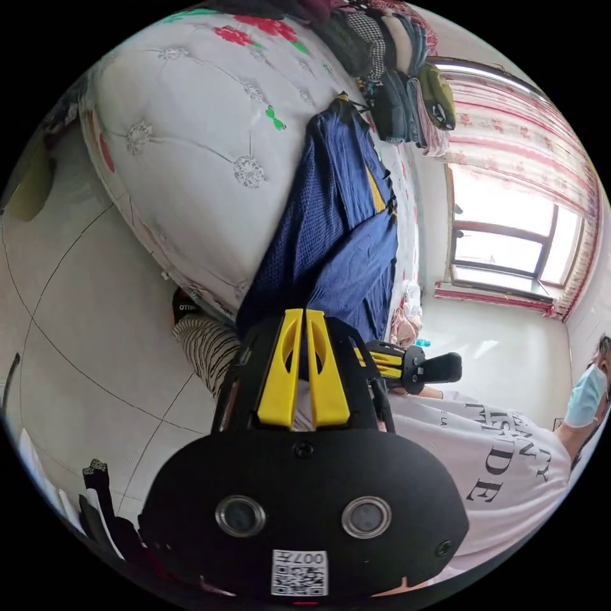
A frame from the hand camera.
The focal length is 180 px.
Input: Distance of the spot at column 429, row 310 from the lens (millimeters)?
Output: 1981 millimeters
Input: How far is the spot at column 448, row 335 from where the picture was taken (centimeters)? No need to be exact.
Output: 166 centimeters
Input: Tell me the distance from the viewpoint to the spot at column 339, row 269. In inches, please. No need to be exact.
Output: 10 inches
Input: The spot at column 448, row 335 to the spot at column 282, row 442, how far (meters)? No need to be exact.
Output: 2.29 meters
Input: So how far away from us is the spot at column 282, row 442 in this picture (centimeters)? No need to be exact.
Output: 5 centimeters
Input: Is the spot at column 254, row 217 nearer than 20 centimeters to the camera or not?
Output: yes
